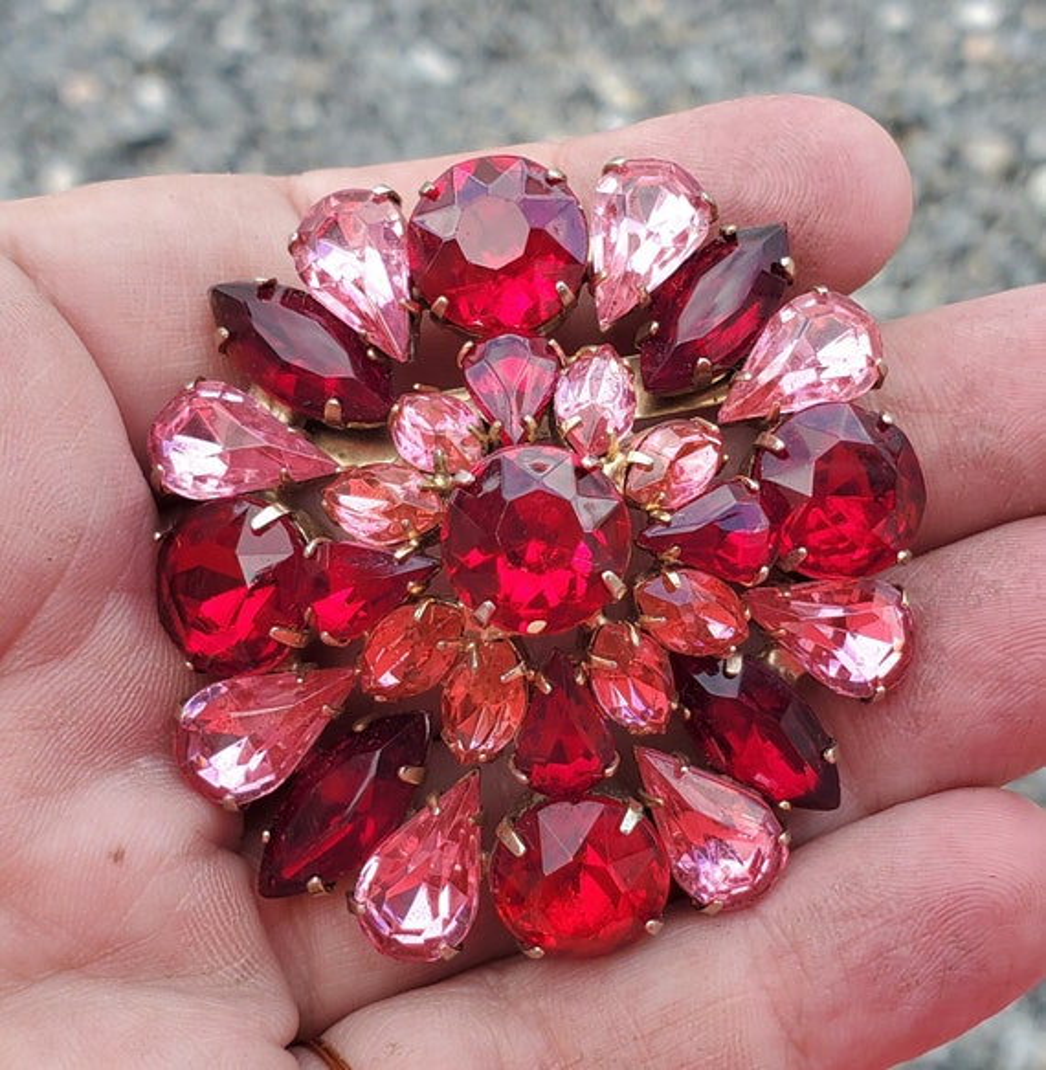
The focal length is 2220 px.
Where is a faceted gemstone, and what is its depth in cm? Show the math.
Location: (534, 540)
Opposite edges: (465, 602), (606, 478)
Size in the image = √((606 - 465)² + (602 - 478)²) = 188 px
Physical size ≈ 1.3 cm
Distance from the camera = focal length · physical size / size in the image = 2220 · 1.3 / 188 = 15.4 cm
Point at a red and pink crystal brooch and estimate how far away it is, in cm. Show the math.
Location: (529, 553)
Opposite edges: (391, 955), (667, 167)
Size in the image = √((667 - 391)² + (955 - 167)²) = 835 px
Physical size ≈ 6.3 cm
Distance from the camera = focal length · physical size / size in the image = 2220 · 6.3 / 835 = 16.7 cm
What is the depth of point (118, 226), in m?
0.175
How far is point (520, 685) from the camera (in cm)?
16.8
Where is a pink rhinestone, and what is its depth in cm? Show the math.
Location: (643, 232)
Opposite edges: (600, 327), (672, 164)
Size in the image = √((672 - 600)² + (327 - 164)²) = 178 px
Physical size ≈ 1.4 cm
Distance from the camera = focal length · physical size / size in the image = 2220 · 1.4 / 178 = 17.5 cm
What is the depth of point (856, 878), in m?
0.167
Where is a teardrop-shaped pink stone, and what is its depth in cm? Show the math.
Location: (424, 880)
Opposite edges: (389, 957), (470, 775)
Size in the image = √((470 - 389)² + (957 - 775)²) = 199 px
Physical size ≈ 1.5 cm
Distance from the camera = focal length · physical size / size in the image = 2220 · 1.5 / 199 = 16.7 cm
